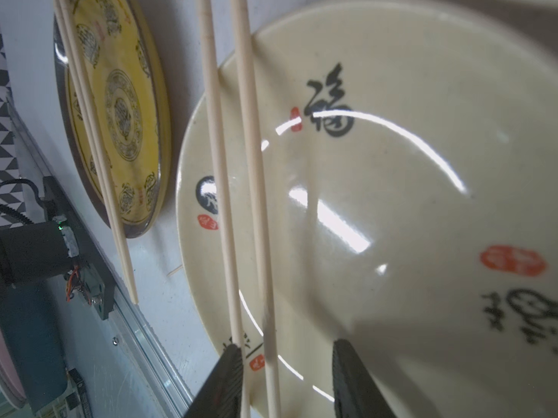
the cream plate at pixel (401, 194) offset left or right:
36 mm right
